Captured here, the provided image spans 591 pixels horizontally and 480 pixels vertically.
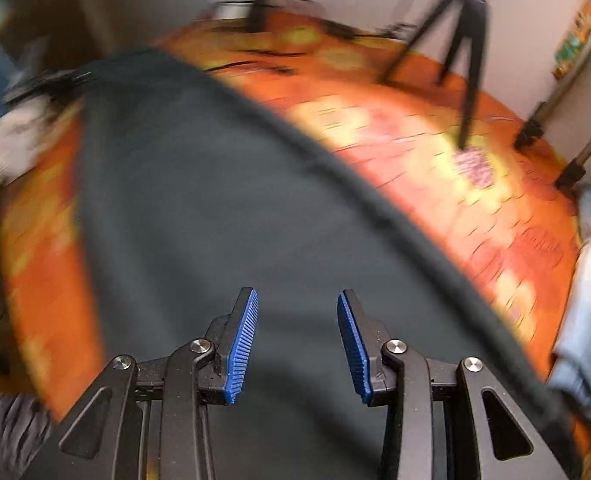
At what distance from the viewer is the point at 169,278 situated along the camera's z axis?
0.618 ft

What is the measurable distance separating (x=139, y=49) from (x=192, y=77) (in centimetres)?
21.1

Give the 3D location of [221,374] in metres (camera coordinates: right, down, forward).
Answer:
(-0.022, 0.041, 0.070)

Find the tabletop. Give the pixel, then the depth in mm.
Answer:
(444,150), 253 mm

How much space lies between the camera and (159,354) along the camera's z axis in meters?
0.168

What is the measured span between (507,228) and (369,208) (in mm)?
172

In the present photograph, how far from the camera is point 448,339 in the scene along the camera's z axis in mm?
168

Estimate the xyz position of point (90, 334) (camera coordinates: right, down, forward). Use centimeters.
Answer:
(-20.0, 9.6, 18.9)

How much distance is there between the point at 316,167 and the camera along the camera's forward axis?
0.741ft

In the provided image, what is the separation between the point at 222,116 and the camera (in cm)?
26.0

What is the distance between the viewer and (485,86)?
277 millimetres

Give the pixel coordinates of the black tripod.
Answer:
(476, 28)

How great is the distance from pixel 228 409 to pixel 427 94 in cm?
41.4

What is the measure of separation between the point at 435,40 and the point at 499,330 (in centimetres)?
39.7

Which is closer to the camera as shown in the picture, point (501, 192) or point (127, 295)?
point (127, 295)

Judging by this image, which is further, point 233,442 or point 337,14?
point 337,14

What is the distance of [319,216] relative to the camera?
209 millimetres

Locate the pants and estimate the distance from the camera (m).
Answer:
(215, 198), 0.216 m

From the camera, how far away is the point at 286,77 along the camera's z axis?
0.299m

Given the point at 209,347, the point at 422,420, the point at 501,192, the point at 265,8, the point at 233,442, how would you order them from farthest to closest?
1. the point at 265,8
2. the point at 501,192
3. the point at 233,442
4. the point at 209,347
5. the point at 422,420
